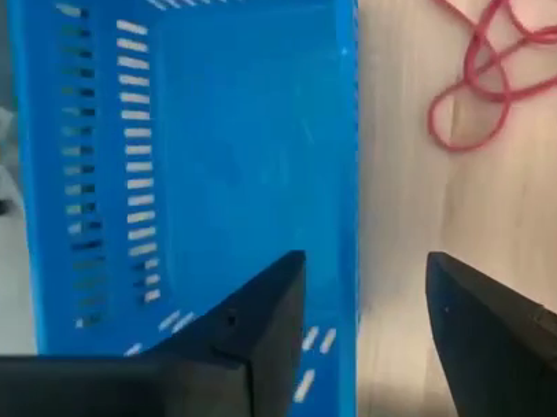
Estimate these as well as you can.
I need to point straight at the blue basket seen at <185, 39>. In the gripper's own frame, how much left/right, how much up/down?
7.2 centimetres left, then 5.1 centimetres up

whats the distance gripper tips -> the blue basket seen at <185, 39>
13.2 centimetres

